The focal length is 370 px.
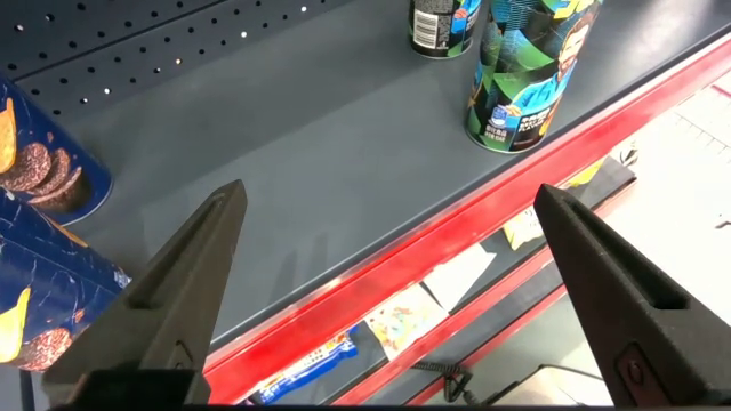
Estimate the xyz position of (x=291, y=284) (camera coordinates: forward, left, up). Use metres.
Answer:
(0.252, 0.047, -0.048)

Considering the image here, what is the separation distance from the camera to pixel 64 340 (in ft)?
0.588

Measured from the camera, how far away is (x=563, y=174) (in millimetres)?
315

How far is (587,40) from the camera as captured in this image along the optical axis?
14.32 inches

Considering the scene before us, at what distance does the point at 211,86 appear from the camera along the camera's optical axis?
373 mm

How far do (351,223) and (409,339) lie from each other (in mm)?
405

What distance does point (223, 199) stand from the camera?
0.358 ft

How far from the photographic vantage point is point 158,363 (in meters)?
0.071

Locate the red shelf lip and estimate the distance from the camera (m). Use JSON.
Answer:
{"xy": [441, 247], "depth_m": 0.279}

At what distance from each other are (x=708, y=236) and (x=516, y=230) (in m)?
1.050

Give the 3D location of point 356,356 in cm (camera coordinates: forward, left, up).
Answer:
(60.5, 0.9, -23.1)

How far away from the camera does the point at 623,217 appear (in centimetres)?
129.1

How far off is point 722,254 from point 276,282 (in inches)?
62.24

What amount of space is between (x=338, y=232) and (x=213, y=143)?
5.92 inches

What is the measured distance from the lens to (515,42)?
9.01 inches

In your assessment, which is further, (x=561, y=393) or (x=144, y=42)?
(x=561, y=393)

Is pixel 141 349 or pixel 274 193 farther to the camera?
pixel 274 193

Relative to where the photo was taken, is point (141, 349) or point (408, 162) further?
point (408, 162)
